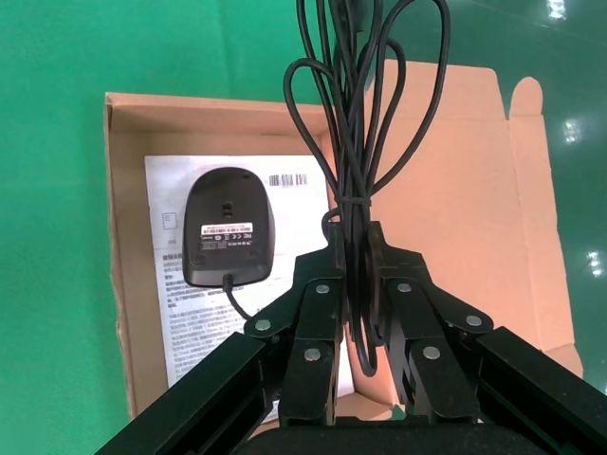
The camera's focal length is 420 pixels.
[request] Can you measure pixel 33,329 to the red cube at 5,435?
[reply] There isn't a red cube in this view.
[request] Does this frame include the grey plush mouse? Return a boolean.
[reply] false
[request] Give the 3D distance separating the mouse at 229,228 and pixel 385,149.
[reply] approximately 0.153 m
